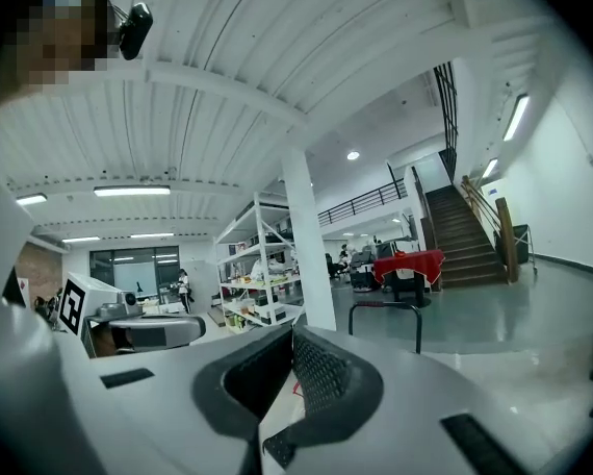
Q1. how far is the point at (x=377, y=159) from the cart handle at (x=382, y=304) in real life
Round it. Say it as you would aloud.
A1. seven hundred sixty-two centimetres

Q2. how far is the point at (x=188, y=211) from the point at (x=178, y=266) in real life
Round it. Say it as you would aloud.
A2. two hundred sixty-three centimetres

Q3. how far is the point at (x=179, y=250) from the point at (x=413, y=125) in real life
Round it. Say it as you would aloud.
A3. nine hundred eighty-three centimetres

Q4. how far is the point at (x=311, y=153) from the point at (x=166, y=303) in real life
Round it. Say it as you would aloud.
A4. eight hundred three centimetres

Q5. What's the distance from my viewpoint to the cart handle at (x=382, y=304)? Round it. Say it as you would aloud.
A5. ninety centimetres

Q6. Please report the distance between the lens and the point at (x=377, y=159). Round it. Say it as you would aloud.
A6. six hundred fifty-two centimetres

